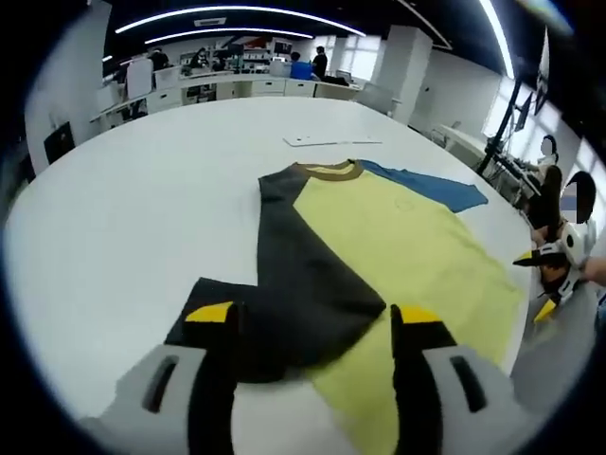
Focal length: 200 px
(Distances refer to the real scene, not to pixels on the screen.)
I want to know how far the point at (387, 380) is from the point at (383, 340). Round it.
around 4 centimetres
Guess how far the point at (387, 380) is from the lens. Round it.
around 12 centimetres
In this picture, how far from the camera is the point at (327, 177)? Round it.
around 31 centimetres
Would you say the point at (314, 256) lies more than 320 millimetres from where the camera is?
nope
